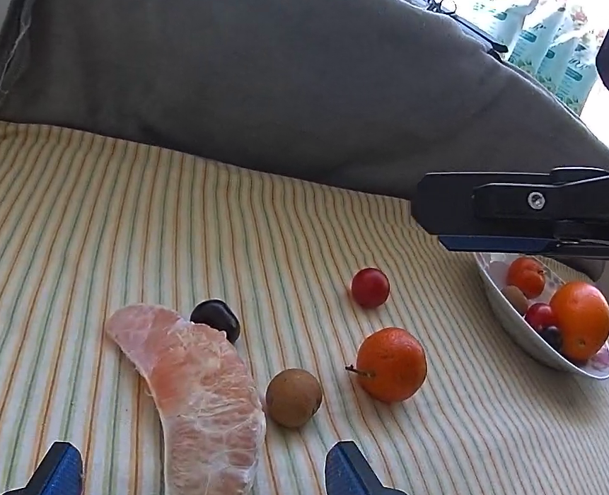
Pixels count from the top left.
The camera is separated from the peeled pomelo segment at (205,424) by 14 centimetres.
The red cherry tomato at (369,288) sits 27 centimetres from the camera.
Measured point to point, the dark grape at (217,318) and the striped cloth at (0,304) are 10 centimetres apart.
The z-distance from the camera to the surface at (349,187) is 41 centimetres.
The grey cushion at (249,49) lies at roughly 31 centimetres from the camera.
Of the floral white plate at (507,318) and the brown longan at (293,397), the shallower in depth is the brown longan.
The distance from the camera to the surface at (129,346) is 17 centimetres.
